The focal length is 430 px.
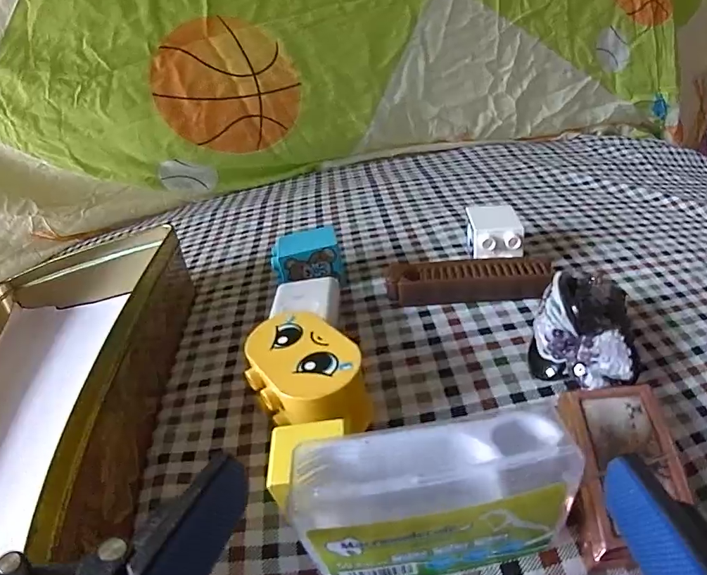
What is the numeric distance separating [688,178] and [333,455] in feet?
1.69

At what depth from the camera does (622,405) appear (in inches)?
5.39

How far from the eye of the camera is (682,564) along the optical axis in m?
0.05

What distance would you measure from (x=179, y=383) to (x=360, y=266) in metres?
0.14

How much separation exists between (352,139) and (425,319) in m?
0.30

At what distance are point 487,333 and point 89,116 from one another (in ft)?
1.47

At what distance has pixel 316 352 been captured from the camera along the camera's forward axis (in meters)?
0.17

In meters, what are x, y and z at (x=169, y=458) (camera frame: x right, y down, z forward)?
(-0.087, 0.075, 0.174)

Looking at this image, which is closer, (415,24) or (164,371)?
(164,371)

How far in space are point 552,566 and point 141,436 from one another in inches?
7.25

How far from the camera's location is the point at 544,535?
0.10 meters

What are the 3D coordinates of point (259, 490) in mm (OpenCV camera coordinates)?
(-40, 79, 155)

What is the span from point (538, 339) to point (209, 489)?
0.494 ft

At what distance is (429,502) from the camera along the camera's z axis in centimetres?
9.3

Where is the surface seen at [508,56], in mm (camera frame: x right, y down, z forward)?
(169, -279, 434)

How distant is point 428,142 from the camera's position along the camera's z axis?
485mm

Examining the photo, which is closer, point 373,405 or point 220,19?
point 373,405

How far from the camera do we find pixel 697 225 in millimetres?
286

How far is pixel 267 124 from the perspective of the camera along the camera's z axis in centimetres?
42.9

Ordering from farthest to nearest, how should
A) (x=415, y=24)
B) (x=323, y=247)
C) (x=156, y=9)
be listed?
(x=415, y=24) → (x=156, y=9) → (x=323, y=247)

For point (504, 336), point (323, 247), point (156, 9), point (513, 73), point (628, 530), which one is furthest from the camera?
point (513, 73)

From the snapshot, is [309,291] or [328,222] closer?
[309,291]

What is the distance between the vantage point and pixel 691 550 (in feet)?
0.16
